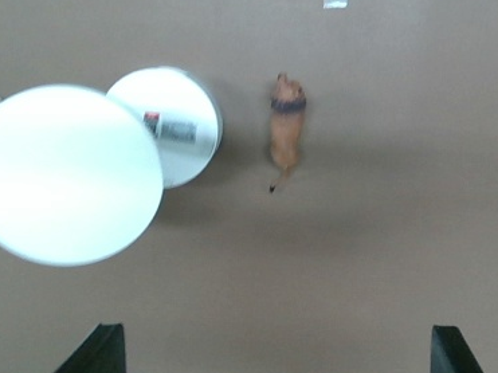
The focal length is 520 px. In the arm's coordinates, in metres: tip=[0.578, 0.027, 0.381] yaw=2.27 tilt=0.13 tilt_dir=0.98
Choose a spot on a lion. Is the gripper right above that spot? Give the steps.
Lion: at (287, 118)
Going straight down, the gripper lands at: (289, 133)
Error right in the picture ≈ -0.001 m
Error up in the picture ≈ 0.015 m
Picture right, in the arm's axes = (cos(yaw), sin(yaw)) = (cos(2.27), sin(2.27)) = (-0.644, 0.765)
Picture up, in the arm's axes = (-sin(yaw), cos(yaw)) = (-0.765, -0.644)
Move = error right · picture right + error up · picture up = -0.001 · (-0.644, 0.765) + 0.015 · (-0.765, -0.644) = (-0.011, -0.010) m
Target = tip + move = (0.578, 0.027) + (-0.011, -0.010) = (0.567, 0.017) m
Distance to move = √((-0.011)² + (-0.010)²) = 0.015 m
Lined up (within 0.02 m)? 0.015 < 0.02, so yes
